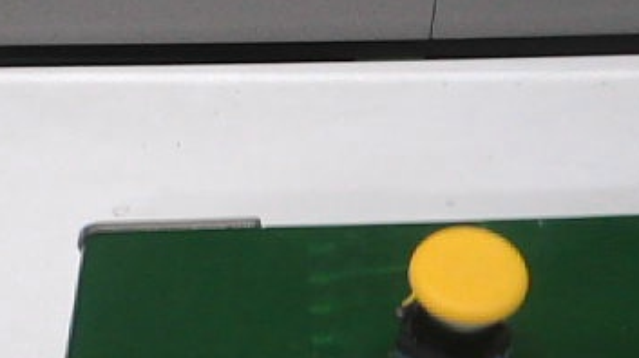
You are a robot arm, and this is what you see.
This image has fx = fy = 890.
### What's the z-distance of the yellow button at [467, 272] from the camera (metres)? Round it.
From where the picture was taken, the yellow button at [467, 272] is about 0.30 metres away.

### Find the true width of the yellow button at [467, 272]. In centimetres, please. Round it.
The estimated width of the yellow button at [467, 272] is 4 centimetres.

